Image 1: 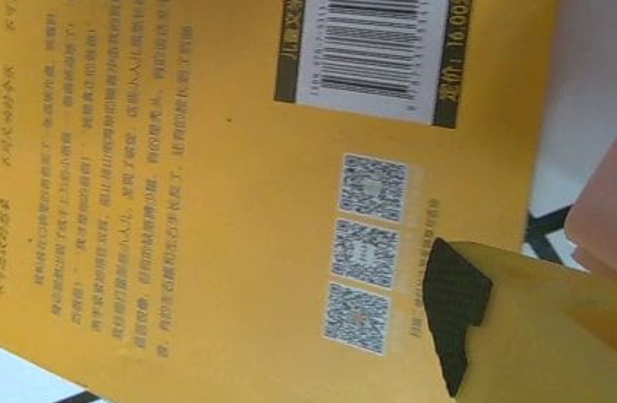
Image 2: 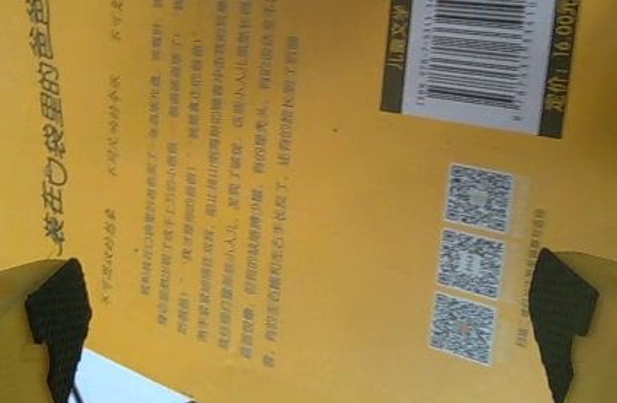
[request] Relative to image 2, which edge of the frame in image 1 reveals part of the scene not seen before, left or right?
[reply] right
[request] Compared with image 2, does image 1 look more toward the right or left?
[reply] right
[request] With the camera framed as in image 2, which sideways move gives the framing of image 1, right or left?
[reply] right
